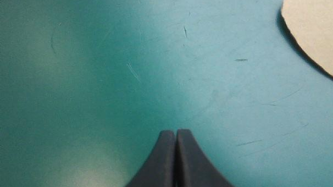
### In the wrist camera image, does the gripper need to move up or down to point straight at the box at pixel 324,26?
up

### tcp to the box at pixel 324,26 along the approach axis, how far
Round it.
~10 centimetres

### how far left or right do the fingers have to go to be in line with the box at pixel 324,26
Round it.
right: 11 centimetres

